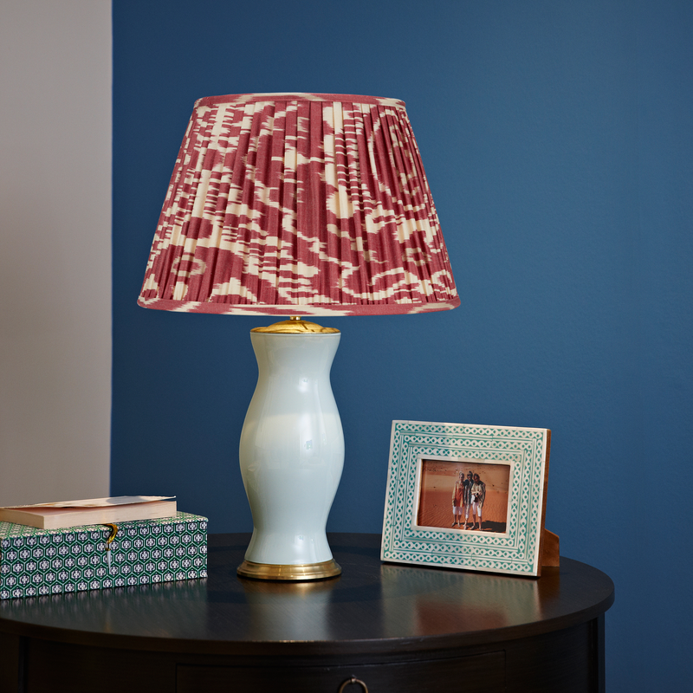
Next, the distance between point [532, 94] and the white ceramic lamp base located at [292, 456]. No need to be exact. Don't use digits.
Three feet.
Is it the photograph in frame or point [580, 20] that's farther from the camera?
Point [580, 20].
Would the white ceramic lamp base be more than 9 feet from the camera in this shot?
No.
